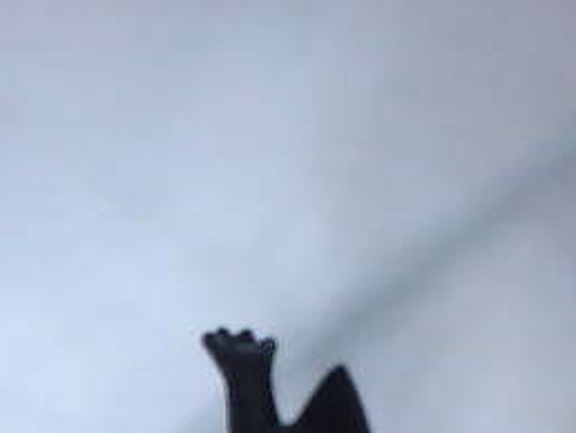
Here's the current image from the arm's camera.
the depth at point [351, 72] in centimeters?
13.7
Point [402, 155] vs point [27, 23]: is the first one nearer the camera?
Yes
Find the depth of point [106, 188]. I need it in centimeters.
15.6
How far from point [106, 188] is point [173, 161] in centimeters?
1.3
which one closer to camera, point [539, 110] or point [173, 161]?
point [539, 110]
